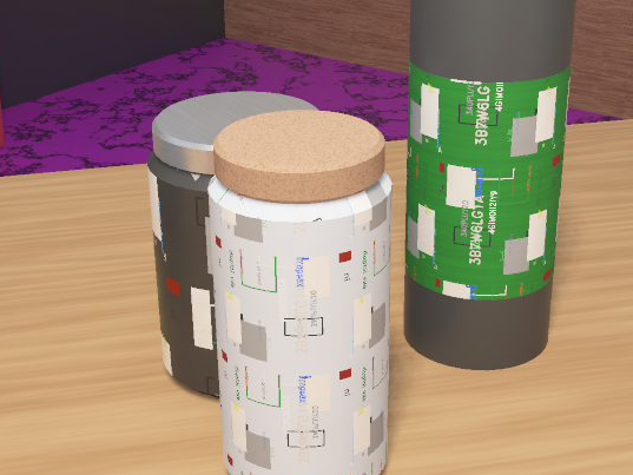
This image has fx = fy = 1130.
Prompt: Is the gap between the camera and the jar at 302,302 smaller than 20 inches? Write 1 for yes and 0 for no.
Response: 1

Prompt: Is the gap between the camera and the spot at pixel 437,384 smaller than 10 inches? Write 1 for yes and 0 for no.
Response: 0

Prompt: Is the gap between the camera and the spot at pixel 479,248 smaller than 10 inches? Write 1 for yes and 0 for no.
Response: 0

